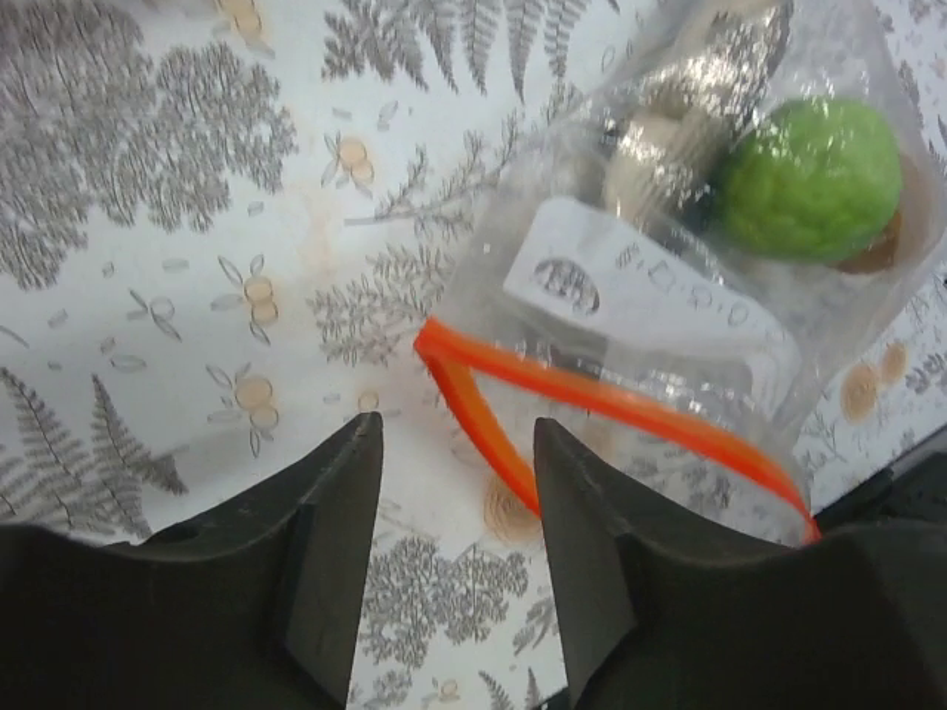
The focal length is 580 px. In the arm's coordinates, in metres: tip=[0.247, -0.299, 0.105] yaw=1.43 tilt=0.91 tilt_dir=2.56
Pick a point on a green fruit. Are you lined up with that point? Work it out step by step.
Green fruit: at (810, 184)
Going straight down, the gripper lands at: (354, 391)
Error right in the picture ≈ 0.180 m
Error up in the picture ≈ 0.085 m
Picture right, in the arm's axes = (cos(yaw), sin(yaw)) = (cos(1.43), sin(1.43)) = (0.140, 0.990)
Picture up, in the arm's axes = (-sin(yaw), cos(yaw)) = (-0.990, 0.140)
Move = error right × picture right + error up × picture up = 0.180 × (0.140, 0.990) + 0.085 × (-0.990, 0.140) = (-0.059, 0.190) m
New position = tip + move = (0.247, -0.299) + (-0.059, 0.190) = (0.188, -0.109) m
Distance to move = √((-0.059)² + 0.190²) = 0.199 m
Lined up (within 0.02 m)? 0.199 ≥ 0.02, so no
